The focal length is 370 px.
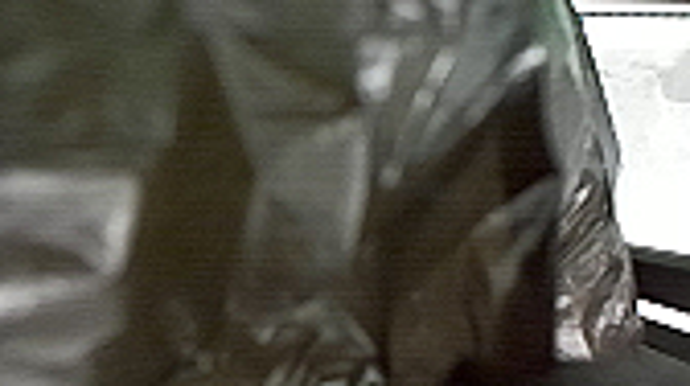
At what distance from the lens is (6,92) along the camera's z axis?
0.281 ft

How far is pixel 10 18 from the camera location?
0.08 meters

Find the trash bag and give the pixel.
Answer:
(310, 195)
